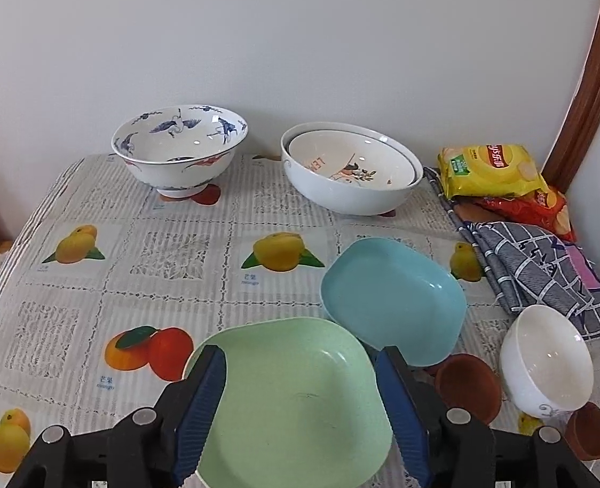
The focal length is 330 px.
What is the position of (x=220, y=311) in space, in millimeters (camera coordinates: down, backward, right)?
(63, -300, -76)

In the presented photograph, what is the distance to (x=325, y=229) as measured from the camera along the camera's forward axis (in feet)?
1.311

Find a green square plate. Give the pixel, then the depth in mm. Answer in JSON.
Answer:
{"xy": [296, 410], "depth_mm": 233}

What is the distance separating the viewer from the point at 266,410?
9.08 inches

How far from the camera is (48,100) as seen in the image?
0.407m

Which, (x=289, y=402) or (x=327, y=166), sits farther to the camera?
(x=327, y=166)

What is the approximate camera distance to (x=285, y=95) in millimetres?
485

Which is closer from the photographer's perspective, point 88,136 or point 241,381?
point 241,381

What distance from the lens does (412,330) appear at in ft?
1.011

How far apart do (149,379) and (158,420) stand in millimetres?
204

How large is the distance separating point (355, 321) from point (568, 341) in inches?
9.87

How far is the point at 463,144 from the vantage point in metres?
0.567

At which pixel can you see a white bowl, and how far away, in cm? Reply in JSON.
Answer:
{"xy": [546, 362], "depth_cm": 27.4}

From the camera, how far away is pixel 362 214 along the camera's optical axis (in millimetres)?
412

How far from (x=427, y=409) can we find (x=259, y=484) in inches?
7.07

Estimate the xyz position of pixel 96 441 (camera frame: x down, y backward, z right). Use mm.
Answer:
(50, -61, -53)

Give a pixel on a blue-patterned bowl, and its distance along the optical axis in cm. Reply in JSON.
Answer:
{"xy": [179, 146], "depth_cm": 46.5}

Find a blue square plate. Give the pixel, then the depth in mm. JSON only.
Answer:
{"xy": [391, 298], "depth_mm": 334}

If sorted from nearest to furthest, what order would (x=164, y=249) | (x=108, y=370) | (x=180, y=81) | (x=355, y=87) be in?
(x=108, y=370) < (x=164, y=249) < (x=180, y=81) < (x=355, y=87)

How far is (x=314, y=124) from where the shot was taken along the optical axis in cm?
49.1

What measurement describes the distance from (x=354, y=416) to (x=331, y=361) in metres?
0.051
